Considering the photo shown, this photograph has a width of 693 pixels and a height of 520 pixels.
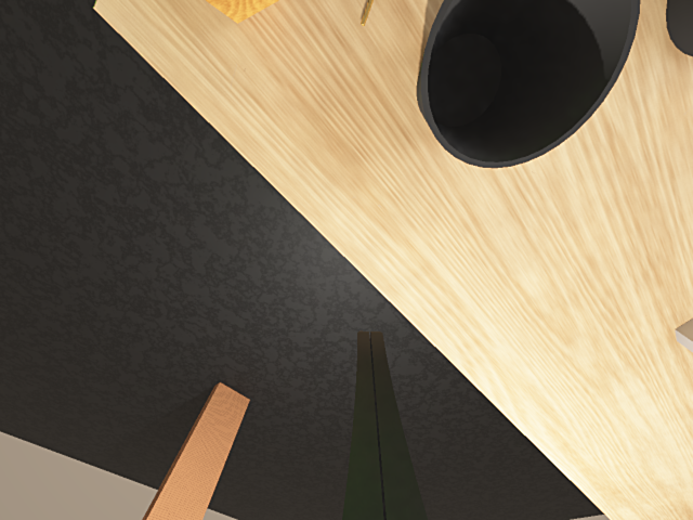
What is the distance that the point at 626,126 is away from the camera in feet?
0.619

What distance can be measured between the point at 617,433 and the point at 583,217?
416 millimetres

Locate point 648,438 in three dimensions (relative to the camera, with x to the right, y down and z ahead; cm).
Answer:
(47.8, 28.2, 39.6)

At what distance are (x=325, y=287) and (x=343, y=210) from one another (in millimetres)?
1136

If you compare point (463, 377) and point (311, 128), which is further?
point (463, 377)

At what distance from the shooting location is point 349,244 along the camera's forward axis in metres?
0.252

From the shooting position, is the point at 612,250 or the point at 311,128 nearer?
the point at 311,128

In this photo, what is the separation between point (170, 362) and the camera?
175.9cm

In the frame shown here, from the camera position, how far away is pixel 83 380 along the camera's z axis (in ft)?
6.364

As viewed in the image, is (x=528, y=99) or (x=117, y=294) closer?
(x=528, y=99)

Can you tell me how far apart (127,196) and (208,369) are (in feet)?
4.084

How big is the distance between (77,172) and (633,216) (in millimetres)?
1731

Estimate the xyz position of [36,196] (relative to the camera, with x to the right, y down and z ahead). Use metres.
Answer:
(-1.461, -0.298, 1.176)

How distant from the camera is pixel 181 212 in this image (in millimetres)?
1175

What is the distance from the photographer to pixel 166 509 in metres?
1.284

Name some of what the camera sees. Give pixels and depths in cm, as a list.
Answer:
- cup [520,74]: 15.8 cm

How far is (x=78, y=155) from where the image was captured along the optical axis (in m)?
1.068

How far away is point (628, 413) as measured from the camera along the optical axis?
0.366 metres
